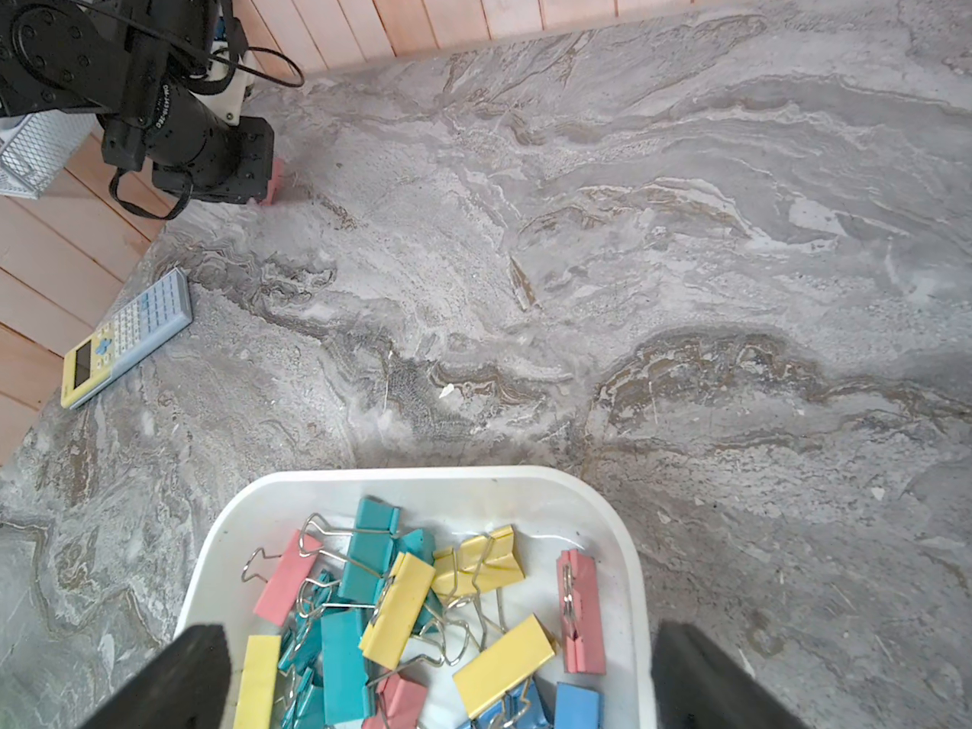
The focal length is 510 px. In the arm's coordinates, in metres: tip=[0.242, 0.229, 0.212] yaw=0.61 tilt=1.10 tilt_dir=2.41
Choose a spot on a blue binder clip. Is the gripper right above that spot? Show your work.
Blue binder clip: pixel (577, 703)
Spot straight below the gripper: (615, 699)
Gap right in the picture ≈ -0.014 m
Gap up in the picture ≈ -0.002 m
Picture right, in the arm's axes = (cos(yaw), sin(yaw)) = (cos(0.61), sin(0.61)) = (0.820, 0.573)
Picture up, in the arm's axes = (-sin(yaw), cos(yaw)) = (-0.573, 0.820)
Move = gap right · picture right + gap up · picture up = -0.014 · (0.820, 0.573) + (-0.002) · (-0.573, 0.820) = (-0.010, -0.010) m
Target = tip + move = (0.242, 0.229) + (-0.010, -0.010) = (0.232, 0.219) m
Distance to move = √((-0.010)² + (-0.010)²) = 0.014 m
Lined up (within 0.02 m)? 0.014 < 0.02, so yes
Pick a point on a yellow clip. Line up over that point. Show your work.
Yellow clip: pixel (516, 656)
Spot straight below the gripper: (615, 699)
Gap right in the picture ≈ -0.041 m
Gap up in the picture ≈ 0.016 m
Picture right, in the arm's axes = (cos(yaw), sin(yaw)) = (cos(0.61), sin(0.61)) = (0.820, 0.573)
Picture up, in the arm's axes = (-sin(yaw), cos(yaw)) = (-0.573, 0.820)
Move = gap right · picture right + gap up · picture up = -0.041 · (0.820, 0.573) + 0.016 · (-0.573, 0.820) = (-0.043, -0.010) m
Target = tip + move = (0.242, 0.229) + (-0.043, -0.010) = (0.199, 0.219) m
Distance to move = √((-0.043)² + (-0.010)²) = 0.044 m
Lined up to begin with (within 0.02 m)? 0.044 ≥ 0.02, so no
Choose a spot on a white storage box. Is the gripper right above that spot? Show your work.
White storage box: pixel (450, 500)
Spot straight below the gripper: (615, 699)
Gap right in the picture ≈ -0.067 m
Gap up in the picture ≈ 0.086 m
Picture right, in the arm's axes = (cos(yaw), sin(yaw)) = (cos(0.61), sin(0.61)) = (0.820, 0.573)
Picture up, in the arm's axes = (-sin(yaw), cos(yaw)) = (-0.573, 0.820)
Move = gap right · picture right + gap up · picture up = -0.067 · (0.820, 0.573) + 0.086 · (-0.573, 0.820) = (-0.104, 0.032) m
Target = tip + move = (0.242, 0.229) + (-0.104, 0.032) = (0.138, 0.261) m
Distance to move = √((-0.104)² + 0.032²) = 0.109 m
Lined up (within 0.02 m)? 0.109 ≥ 0.02, so no
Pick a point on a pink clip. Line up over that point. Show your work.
Pink clip: pixel (577, 566)
Spot straight below the gripper: (615, 699)
Gap right in the picture ≈ -0.008 m
Gap up in the picture ≈ 0.055 m
Picture right, in the arm's axes = (cos(yaw), sin(yaw)) = (cos(0.61), sin(0.61)) = (0.820, 0.573)
Picture up, in the arm's axes = (-sin(yaw), cos(yaw)) = (-0.573, 0.820)
Move = gap right · picture right + gap up · picture up = -0.008 · (0.820, 0.573) + 0.055 · (-0.573, 0.820) = (-0.038, 0.041) m
Target = tip + move = (0.242, 0.229) + (-0.038, 0.041) = (0.204, 0.270) m
Distance to move = √((-0.038)² + 0.041²) = 0.056 m
Lined up to begin with (within 0.02 m)? 0.056 ≥ 0.02, so no
